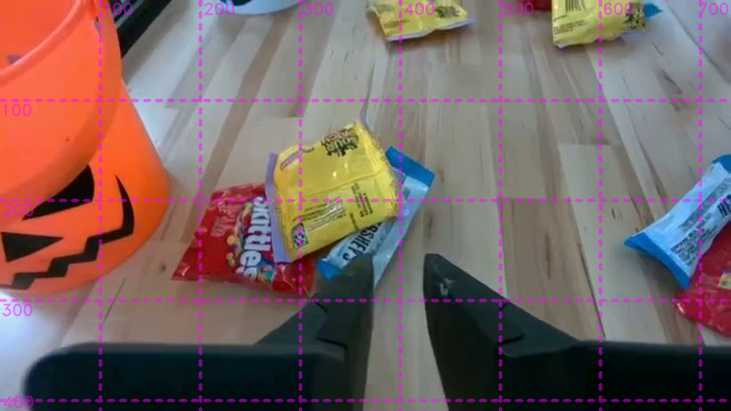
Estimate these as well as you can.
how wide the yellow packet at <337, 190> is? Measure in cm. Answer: 7.2
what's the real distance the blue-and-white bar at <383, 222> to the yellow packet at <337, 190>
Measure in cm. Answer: 3.2
